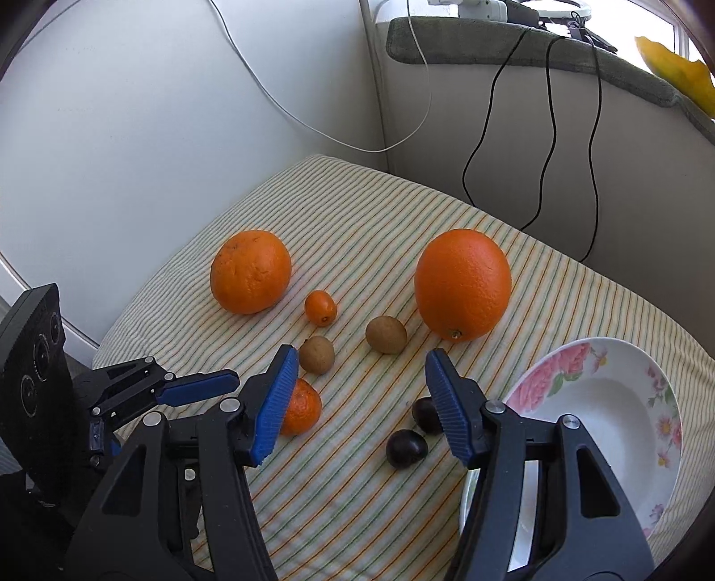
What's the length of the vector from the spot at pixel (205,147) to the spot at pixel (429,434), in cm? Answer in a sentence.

The spot at pixel (429,434) lies at a distance from the spot at pixel (205,147) of about 36.4 cm.

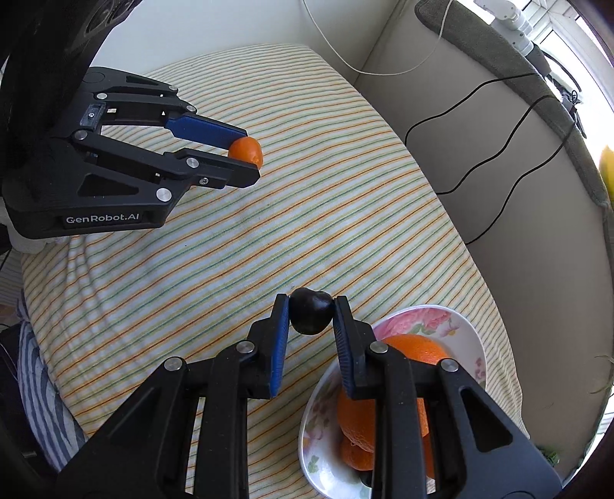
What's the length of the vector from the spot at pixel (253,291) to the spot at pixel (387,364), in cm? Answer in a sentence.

The spot at pixel (387,364) lies at a distance from the spot at pixel (253,291) of about 10.9 cm.

